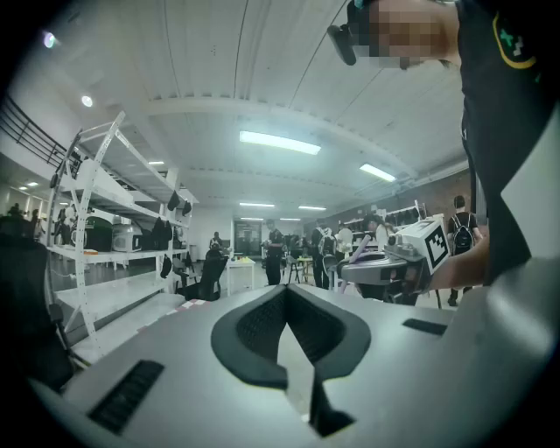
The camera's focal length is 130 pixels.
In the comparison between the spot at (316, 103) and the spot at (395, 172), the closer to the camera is the spot at (316, 103).
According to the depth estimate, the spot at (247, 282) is 360 cm from the camera.
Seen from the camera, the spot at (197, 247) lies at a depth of 502 cm.
